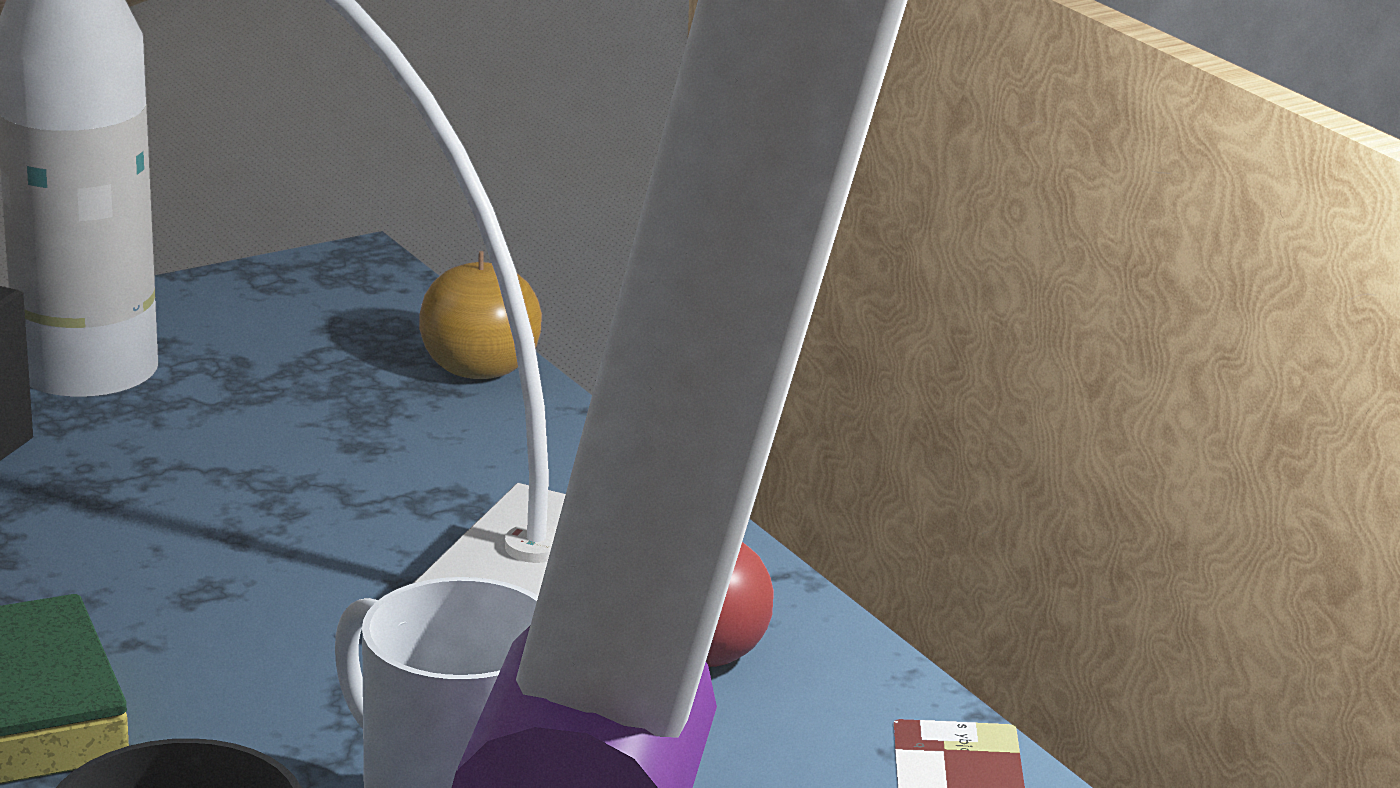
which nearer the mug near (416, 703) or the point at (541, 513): The mug near (416, 703).
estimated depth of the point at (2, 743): 117 cm.
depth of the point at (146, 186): 148 cm.
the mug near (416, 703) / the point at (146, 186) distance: 48 cm.
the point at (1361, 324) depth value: 133 cm.
